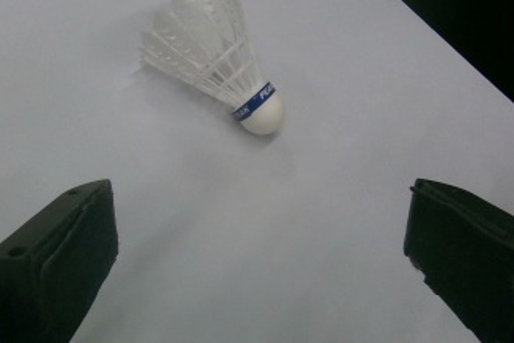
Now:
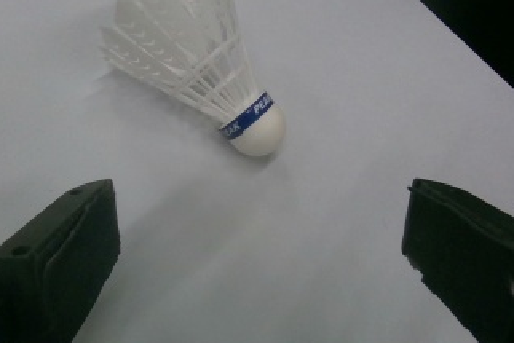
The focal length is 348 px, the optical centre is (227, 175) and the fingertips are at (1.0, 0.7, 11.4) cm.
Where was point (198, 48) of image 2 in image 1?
[216, 47]
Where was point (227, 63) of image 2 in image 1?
[238, 58]
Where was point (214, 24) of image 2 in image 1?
[228, 28]
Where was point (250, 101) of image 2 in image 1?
[256, 89]
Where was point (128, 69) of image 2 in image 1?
[158, 65]
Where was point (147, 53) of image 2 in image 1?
[177, 52]
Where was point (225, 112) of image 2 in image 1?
[237, 98]
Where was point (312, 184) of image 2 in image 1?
[308, 159]
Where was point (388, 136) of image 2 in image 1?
[375, 121]
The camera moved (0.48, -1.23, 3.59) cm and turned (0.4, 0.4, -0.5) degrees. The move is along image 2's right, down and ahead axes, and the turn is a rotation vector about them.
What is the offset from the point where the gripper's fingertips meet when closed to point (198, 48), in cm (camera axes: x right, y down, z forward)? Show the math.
In image 1: (216, 47)
Lens distortion: small
With the camera's turn undone = (216, 47) rotated by (-0.4, -0.4, 0.5) degrees = (215, 50)
Parallax in x = 215 - 198 = 17 px
Pixels from centre = 215 - 227 = -12 px
Depth = (focal length · move right - pixels from centre · move ahead) / parallax = (348 · 0.48 - (-12) · 3.59) / 17 = (167.04 - (-43.08)) / 17 = 210.12 / 17 = 12.4 cm
Right of the camera = (x - centre x) · depth / focal length = (198 - 227) · 12.4 / 348 = -1.0 cm
Down from the camera = (y - centre y) · depth / focal length = (48 - 175) · 12.4 / 348 = -4.5 cm
Offset = (right, down, depth) - fingertips = (-1.0, -4.5, 12.4) - (1.0, 0.7, 11.4) = (-2.0, -5.2, 1.0) cm
Between the fingers? no
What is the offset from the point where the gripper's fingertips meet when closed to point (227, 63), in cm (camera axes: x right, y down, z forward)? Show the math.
In image 1: (238, 58)
Lens distortion: small
With the camera's turn undone = (238, 58) rotated by (-0.4, -0.4, 0.5) degrees = (237, 61)
Parallax in x = 237 - 227 = 10 px
Pixels from centre = 237 - 227 = 10 px
Depth = (focal length · move right - pixels from centre · move ahead) / parallax = (348 · 0.48 - 10 · 3.59) / 10 = (167.04 - 35.9) / 10 = 131.14 / 10 = 13.1 cm
Right of the camera = (x - centre x) · depth / focal length = (227 - 227) · 13.1 / 348 = 0.0 cm
Down from the camera = (y - centre y) · depth / focal length = (63 - 175) · 13.1 / 348 = -4.2 cm
Offset = (right, down, depth) - fingertips = (0.0, -4.2, 13.1) - (1.0, 0.7, 11.4) = (-1.0, -4.9, 1.7) cm
Between the fingers? no
